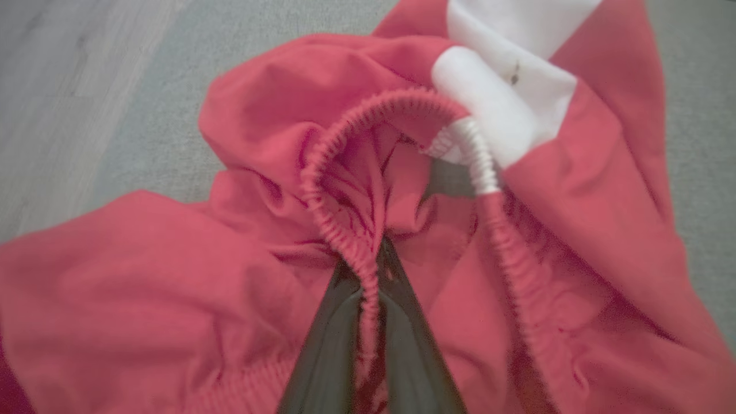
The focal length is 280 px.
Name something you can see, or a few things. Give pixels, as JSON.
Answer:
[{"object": "garment", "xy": [144, 287]}]

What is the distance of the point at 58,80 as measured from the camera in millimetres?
610

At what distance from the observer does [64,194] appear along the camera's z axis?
1.709 ft
